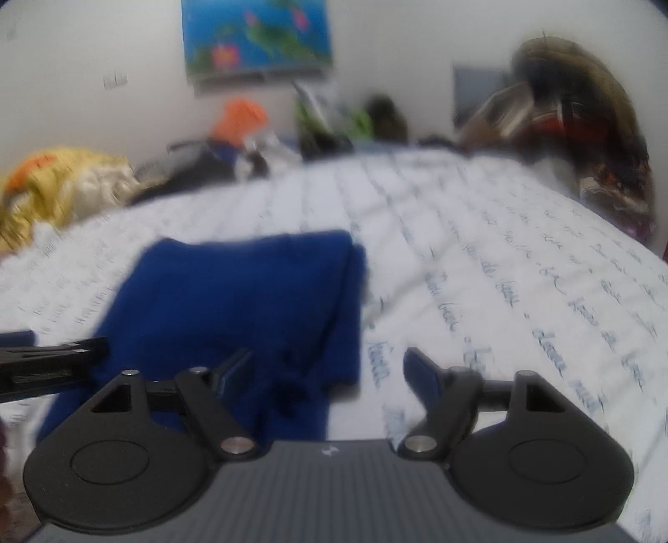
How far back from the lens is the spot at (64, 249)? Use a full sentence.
Looking through the camera, the spot at (64, 249) is about 49.5 cm away.

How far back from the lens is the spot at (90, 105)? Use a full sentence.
The camera's distance to the spot at (90, 105) comes out to 141.1 cm.

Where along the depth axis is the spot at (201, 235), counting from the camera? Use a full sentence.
The camera depth at the spot at (201, 235) is 44.0 cm.

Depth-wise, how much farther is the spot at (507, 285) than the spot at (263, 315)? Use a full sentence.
From the camera, the spot at (507, 285) is more distant than the spot at (263, 315) by 6.7 cm.

